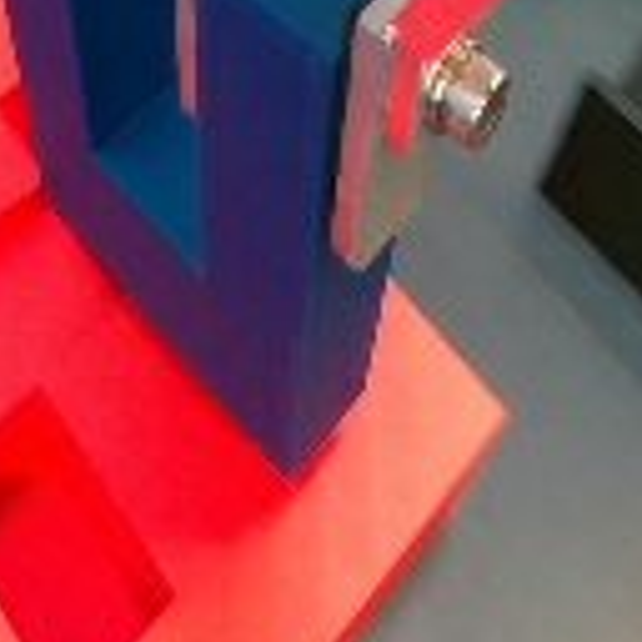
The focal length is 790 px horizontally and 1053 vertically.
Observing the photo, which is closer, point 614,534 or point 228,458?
point 228,458

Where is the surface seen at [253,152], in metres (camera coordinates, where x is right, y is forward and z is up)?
(-0.012, 0.140, 0.023)

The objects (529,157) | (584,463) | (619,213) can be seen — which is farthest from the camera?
(529,157)

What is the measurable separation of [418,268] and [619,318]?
0.082 m

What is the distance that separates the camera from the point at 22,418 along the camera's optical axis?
0.220m

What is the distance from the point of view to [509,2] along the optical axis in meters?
0.398

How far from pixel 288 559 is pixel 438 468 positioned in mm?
47

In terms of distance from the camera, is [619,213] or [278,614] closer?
[278,614]

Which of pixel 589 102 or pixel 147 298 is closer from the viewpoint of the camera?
pixel 147 298

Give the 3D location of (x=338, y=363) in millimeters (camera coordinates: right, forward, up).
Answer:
(4, 181, -7)

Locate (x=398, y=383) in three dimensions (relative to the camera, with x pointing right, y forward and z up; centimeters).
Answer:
(2.2, 22.9, -1.3)

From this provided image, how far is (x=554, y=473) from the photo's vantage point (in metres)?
0.288

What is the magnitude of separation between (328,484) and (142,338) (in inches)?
2.38

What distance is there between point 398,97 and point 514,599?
0.603 ft

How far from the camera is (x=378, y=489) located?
214mm

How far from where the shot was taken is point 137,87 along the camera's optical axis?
19.7cm

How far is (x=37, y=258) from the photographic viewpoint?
235 mm

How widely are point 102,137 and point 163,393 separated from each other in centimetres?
5.5

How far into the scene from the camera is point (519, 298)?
1.047 ft

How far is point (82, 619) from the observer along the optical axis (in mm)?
225

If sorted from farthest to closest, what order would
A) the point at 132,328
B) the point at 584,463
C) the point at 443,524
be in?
1. the point at 584,463
2. the point at 443,524
3. the point at 132,328

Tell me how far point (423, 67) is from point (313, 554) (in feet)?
0.386

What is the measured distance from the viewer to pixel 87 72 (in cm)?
18.0
